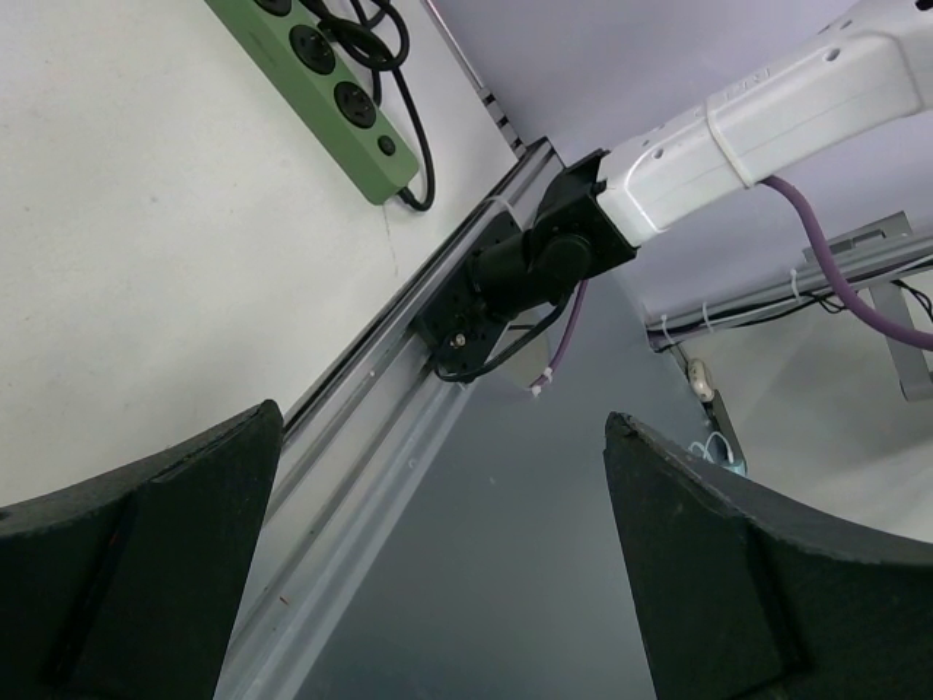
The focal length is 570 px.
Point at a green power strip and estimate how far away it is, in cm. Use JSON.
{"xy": [277, 29], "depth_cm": 37.7}
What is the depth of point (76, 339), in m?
0.264
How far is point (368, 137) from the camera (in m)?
0.414
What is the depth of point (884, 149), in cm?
57.7
